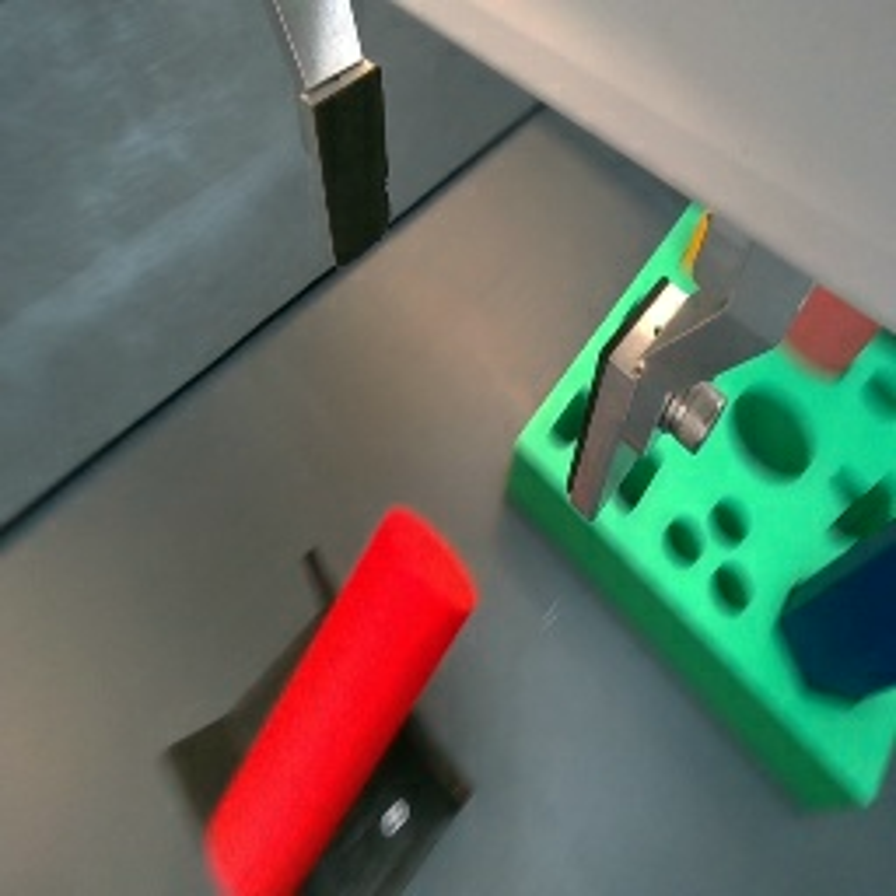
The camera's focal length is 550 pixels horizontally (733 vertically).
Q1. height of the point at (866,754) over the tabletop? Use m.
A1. Its height is 0.050m.

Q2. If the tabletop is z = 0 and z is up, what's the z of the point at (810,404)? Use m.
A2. Its height is 0.050m.

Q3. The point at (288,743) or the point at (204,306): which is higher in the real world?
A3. The point at (288,743) is higher.

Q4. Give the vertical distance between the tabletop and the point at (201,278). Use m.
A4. Its height is 0.036m.

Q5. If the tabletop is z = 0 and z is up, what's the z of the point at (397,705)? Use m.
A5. It's 0.099m up.

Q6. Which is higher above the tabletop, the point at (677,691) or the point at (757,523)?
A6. It's the point at (757,523).

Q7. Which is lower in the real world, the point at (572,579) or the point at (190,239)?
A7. The point at (572,579) is lower.

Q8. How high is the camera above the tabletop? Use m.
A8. It's 0.342m up.

